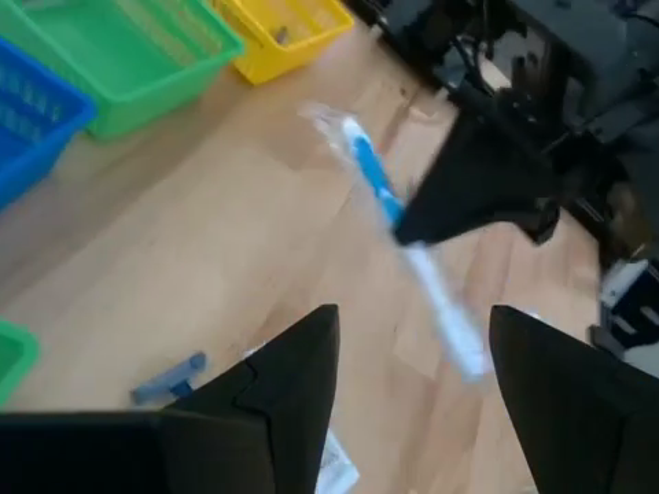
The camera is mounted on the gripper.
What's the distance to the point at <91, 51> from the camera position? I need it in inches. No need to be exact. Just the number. 13
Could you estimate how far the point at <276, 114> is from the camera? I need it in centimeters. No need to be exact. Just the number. 38
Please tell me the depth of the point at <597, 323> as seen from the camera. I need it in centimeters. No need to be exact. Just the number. 49
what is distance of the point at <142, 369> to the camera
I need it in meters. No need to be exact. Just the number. 0.25
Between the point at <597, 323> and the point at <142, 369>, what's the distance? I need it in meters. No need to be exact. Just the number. 0.48
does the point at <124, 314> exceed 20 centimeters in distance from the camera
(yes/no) Yes
